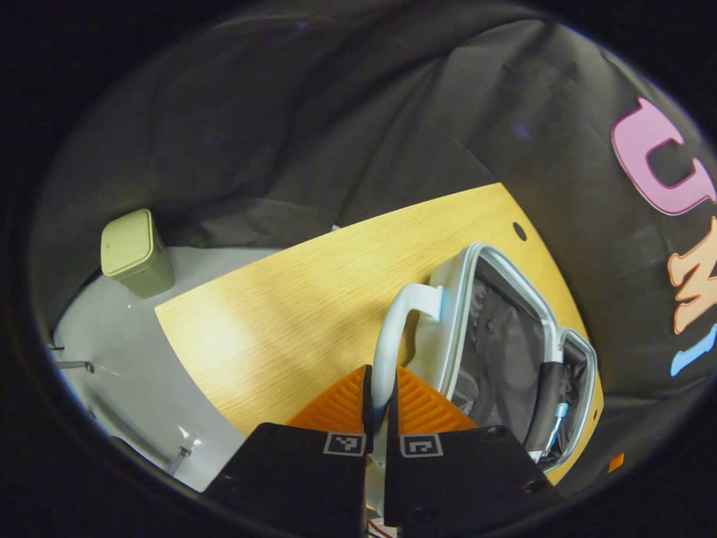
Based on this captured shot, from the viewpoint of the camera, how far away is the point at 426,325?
173 millimetres

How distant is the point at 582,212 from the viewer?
391mm

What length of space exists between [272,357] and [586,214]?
71.1 centimetres

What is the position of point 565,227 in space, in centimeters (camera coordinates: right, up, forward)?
(54.7, 13.2, 45.2)

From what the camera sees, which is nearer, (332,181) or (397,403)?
(397,403)

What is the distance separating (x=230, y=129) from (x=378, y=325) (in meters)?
0.54

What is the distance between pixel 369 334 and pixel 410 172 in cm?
69.8

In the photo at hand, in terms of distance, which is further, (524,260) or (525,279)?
(524,260)

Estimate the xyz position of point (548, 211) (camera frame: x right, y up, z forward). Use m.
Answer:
(0.507, 0.182, 0.479)

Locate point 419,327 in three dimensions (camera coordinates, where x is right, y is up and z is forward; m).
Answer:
(0.048, -0.053, 0.181)

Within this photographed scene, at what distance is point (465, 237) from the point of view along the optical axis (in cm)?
33.3

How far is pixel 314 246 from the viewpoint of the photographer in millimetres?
212

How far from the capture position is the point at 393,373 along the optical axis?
0.376 ft

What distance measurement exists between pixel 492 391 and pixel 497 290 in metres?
0.13

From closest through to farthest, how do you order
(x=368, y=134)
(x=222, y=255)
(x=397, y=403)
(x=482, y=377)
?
(x=397, y=403) → (x=482, y=377) → (x=368, y=134) → (x=222, y=255)

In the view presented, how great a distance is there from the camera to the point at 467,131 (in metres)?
0.53

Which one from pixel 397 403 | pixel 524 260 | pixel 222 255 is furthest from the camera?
pixel 222 255

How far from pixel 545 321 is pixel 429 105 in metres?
0.68

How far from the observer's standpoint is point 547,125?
1.137ft

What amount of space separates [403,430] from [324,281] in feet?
0.48

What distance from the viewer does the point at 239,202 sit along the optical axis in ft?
2.09

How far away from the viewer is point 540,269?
436 millimetres
